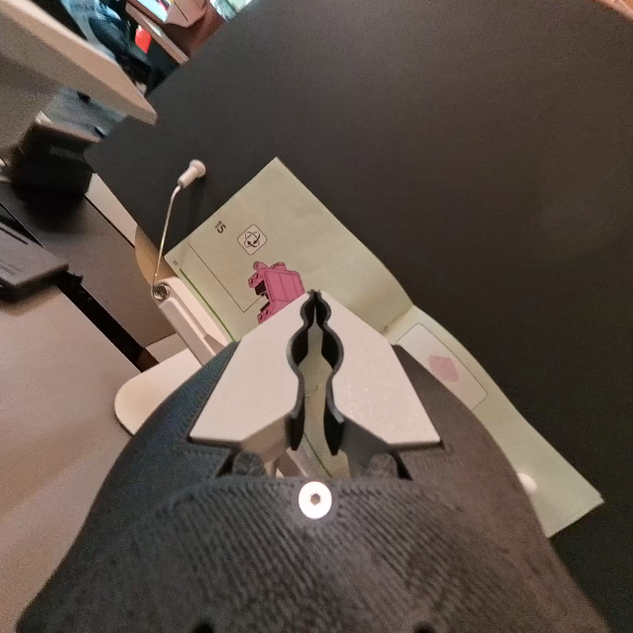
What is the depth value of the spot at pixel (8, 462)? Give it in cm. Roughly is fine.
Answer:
17 cm
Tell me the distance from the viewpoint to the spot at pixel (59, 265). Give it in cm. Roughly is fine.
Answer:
26 cm
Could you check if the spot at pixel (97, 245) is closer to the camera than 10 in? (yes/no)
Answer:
no
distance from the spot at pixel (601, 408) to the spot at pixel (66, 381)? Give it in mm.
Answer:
367 mm
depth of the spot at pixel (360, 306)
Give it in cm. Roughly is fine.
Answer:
15 cm
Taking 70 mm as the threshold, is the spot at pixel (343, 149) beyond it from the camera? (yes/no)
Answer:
yes
